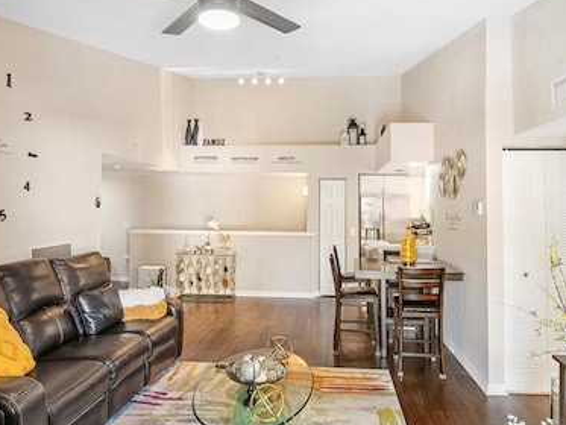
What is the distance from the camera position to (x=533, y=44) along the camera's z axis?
3066 millimetres

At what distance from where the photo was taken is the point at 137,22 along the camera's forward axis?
3.82 m

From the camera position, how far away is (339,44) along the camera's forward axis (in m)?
4.42

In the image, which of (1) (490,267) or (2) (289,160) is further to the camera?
(2) (289,160)

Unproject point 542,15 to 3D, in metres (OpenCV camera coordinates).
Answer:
(1.95, -1.48, 2.95)

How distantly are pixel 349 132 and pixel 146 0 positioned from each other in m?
4.12

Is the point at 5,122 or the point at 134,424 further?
the point at 5,122

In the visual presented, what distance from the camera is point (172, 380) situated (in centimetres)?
363

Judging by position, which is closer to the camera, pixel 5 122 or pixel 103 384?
pixel 103 384

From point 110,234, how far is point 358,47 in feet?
18.3

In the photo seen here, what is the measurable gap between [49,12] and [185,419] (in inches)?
137

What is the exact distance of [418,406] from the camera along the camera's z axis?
319 cm

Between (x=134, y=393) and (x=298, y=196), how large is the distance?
4583 mm

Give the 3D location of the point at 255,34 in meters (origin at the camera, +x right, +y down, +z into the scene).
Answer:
(-0.28, -1.87, 4.21)

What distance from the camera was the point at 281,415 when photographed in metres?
2.28

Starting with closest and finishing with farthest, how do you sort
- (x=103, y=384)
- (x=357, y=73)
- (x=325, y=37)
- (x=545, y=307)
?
(x=103, y=384), (x=545, y=307), (x=325, y=37), (x=357, y=73)

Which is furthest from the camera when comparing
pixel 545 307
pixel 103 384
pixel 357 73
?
pixel 357 73

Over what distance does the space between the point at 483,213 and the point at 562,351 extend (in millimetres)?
1231

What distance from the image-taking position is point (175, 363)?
401cm

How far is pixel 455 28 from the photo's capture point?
12.3ft

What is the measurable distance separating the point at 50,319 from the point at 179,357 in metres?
1.44

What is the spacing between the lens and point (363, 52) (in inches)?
184

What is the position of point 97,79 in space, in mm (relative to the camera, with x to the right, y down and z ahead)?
(-2067, -1496, 4594)
